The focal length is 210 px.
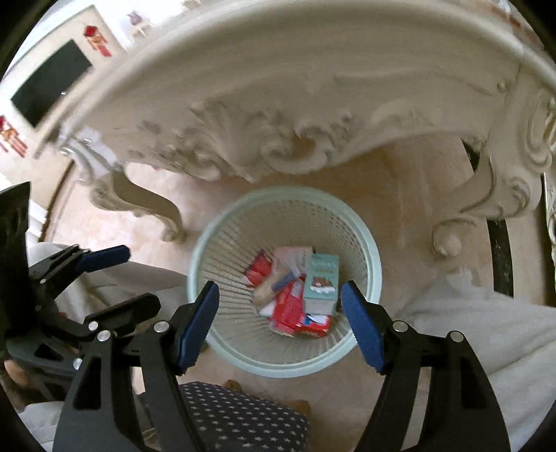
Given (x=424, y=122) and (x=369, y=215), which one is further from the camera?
(x=369, y=215)

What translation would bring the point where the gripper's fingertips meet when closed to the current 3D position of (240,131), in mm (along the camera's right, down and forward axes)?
(-40, -131, 60)

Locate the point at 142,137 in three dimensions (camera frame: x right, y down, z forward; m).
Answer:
(-0.180, -0.118, 0.216)

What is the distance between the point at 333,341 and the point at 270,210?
0.207 m

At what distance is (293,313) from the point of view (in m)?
0.310

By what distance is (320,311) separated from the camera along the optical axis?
28.7cm

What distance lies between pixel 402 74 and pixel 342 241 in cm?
23.6

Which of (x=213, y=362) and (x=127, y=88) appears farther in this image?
(x=213, y=362)

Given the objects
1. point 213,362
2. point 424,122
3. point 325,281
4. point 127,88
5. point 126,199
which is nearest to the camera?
point 127,88

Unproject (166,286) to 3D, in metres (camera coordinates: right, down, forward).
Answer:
(-0.247, 0.123, 0.403)

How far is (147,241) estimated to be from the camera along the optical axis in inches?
25.34

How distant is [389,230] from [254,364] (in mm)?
400

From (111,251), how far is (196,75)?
0.558 ft

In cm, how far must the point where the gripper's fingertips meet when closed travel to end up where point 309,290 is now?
16.9

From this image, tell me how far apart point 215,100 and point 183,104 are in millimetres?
35

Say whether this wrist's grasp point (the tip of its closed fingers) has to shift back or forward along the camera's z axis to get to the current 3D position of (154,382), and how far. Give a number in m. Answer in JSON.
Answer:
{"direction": "back", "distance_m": 0.088}

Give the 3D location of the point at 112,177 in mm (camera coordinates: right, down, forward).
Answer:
(-338, -104, 319)

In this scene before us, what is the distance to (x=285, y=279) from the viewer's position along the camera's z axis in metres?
0.359

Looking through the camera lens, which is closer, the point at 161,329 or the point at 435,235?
the point at 161,329

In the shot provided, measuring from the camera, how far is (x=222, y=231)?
1.022 ft

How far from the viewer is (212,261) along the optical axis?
309mm

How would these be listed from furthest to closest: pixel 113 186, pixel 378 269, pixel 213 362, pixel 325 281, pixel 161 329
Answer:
pixel 213 362, pixel 113 186, pixel 325 281, pixel 378 269, pixel 161 329

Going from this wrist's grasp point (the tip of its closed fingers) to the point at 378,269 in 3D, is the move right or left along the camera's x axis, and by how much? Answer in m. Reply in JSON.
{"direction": "right", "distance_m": 0.109}

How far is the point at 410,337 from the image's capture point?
0.062 metres

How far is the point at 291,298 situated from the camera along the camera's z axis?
12.86 inches

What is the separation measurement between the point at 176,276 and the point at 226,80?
0.430 m

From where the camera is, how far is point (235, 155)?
0.724 feet
